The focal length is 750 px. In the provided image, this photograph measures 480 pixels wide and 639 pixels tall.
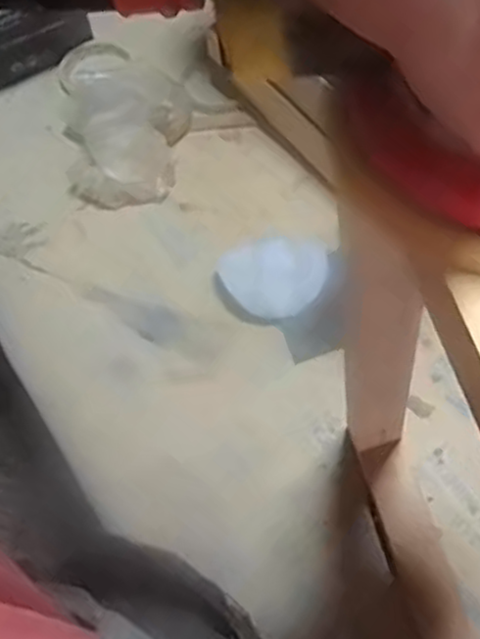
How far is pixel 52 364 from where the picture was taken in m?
0.757

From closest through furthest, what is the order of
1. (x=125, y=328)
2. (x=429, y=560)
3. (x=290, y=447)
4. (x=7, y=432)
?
(x=429, y=560), (x=290, y=447), (x=125, y=328), (x=7, y=432)

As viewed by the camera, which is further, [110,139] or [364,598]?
[110,139]

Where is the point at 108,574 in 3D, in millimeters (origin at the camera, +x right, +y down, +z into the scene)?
(-77, 151, 473)

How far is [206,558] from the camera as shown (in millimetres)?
649

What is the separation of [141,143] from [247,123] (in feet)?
0.471

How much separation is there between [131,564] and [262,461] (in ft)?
0.713

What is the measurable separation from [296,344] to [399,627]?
262 mm

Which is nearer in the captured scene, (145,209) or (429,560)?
(429,560)

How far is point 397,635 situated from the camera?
0.639m

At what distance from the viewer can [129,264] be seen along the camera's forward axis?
2.639 feet

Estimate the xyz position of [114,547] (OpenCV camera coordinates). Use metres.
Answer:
(-0.077, 0.141, 0.492)

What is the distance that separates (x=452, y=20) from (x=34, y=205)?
2.478ft

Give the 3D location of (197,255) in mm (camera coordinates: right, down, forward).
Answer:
(-44, -69, 800)

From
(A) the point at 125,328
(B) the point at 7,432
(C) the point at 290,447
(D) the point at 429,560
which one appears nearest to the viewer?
(D) the point at 429,560

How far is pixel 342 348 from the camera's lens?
2.350 ft

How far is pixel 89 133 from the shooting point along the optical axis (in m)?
0.799

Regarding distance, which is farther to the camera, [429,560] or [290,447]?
[290,447]

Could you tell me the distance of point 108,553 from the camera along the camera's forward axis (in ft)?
1.597

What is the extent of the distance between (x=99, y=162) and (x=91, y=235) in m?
0.079

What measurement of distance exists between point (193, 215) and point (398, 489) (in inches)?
14.62

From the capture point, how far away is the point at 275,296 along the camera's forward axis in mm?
758

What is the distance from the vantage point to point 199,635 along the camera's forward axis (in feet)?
1.506
